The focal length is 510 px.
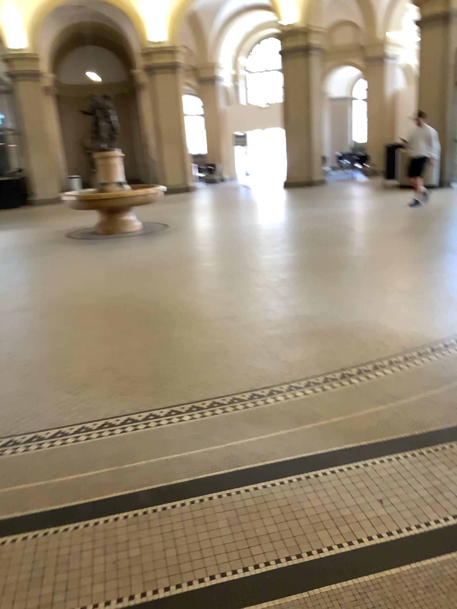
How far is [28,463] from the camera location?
2525 millimetres

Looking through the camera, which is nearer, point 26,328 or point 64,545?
point 64,545

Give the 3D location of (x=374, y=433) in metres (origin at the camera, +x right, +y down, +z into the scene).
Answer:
(0.73, 0.66, 2.57)

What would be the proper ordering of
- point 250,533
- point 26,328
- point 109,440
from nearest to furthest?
point 250,533, point 109,440, point 26,328

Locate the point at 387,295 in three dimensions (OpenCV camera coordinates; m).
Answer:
(1.45, -0.07, 4.65)

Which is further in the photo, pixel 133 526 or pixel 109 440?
pixel 109 440

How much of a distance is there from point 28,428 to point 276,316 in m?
2.24

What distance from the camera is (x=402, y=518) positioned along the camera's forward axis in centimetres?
197

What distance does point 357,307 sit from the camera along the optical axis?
175 inches

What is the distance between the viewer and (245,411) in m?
2.88

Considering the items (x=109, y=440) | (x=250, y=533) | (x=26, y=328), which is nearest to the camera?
(x=250, y=533)

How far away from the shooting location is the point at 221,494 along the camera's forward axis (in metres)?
2.20

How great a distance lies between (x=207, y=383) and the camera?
327 centimetres

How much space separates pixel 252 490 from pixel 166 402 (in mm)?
991

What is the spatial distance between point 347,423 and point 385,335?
130 cm

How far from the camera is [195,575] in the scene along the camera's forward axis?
1784mm

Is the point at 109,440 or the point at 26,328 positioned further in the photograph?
the point at 26,328

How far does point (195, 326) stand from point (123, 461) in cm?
191

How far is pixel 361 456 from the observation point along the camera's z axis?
239 cm

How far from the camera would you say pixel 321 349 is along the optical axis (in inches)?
143

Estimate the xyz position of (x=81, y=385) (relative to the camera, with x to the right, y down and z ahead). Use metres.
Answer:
(-0.98, 0.55, 3.38)

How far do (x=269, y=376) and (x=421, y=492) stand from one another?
134 centimetres

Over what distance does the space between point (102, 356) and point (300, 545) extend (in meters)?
2.33
